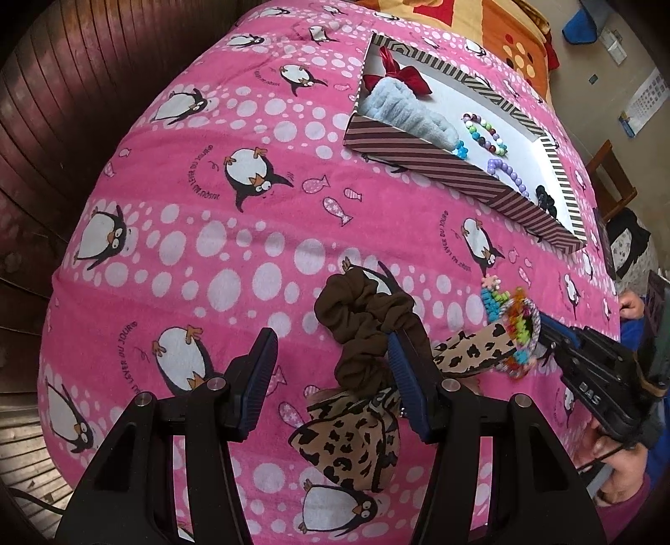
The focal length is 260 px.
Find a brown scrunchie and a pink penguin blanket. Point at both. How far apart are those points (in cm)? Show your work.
Brown scrunchie: pixel (359, 317), depth ≈ 12.8 cm
Pink penguin blanket: pixel (220, 218), depth ≈ 14.8 cm
Gap across the image ≈ 10.0 cm
Depth gap = 14.8 - 12.8 = 2.0 cm
Distance = √(gap across the image² + depth gap²) = √(10.0² + 2.0²) = 10.2 cm
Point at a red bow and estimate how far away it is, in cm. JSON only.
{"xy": [410, 76], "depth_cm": 22.6}
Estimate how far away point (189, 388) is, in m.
0.117
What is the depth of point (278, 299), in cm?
14.4
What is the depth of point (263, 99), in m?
0.184
